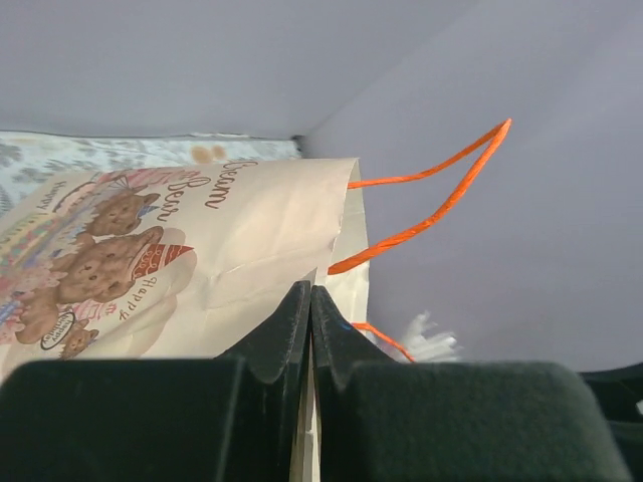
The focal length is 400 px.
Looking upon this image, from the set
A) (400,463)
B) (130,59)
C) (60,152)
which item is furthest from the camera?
(60,152)

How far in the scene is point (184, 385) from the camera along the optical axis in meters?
0.032

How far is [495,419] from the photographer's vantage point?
0.030m

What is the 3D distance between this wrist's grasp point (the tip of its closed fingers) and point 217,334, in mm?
44

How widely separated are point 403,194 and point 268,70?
13.72 inches

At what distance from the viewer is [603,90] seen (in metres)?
0.563

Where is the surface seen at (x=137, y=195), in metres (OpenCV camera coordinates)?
(-0.110, -0.031, 0.245)

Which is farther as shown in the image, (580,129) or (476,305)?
(476,305)

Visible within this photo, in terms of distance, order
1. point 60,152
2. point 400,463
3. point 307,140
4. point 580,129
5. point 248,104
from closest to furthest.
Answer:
point 400,463 → point 60,152 → point 580,129 → point 248,104 → point 307,140

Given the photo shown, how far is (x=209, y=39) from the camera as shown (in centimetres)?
49.4

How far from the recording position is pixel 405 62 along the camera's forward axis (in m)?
0.738

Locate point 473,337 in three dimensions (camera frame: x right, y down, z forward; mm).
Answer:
(305, 177, 746)

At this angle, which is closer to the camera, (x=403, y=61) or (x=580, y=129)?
(x=580, y=129)

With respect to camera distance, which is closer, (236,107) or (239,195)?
(239,195)

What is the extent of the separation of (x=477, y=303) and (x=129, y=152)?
65.1 cm

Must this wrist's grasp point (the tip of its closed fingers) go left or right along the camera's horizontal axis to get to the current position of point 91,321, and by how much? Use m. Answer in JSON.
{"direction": "left", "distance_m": 0.100}

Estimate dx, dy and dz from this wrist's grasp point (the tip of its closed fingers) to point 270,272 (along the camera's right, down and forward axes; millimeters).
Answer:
(-18, -5, 28)

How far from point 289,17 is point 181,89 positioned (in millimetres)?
186

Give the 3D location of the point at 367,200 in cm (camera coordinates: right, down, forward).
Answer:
(11.4, -9.4, 84.1)

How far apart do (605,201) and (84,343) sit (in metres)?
0.684

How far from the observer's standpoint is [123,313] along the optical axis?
0.583ft

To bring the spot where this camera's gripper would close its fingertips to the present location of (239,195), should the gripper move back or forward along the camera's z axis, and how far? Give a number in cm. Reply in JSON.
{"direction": "forward", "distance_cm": 6.6}

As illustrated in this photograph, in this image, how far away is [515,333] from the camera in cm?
69.7

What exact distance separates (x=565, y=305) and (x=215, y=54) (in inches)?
25.98

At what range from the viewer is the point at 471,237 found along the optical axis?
28.21 inches

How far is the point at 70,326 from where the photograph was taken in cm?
17.9

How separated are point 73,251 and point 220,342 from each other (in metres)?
0.120
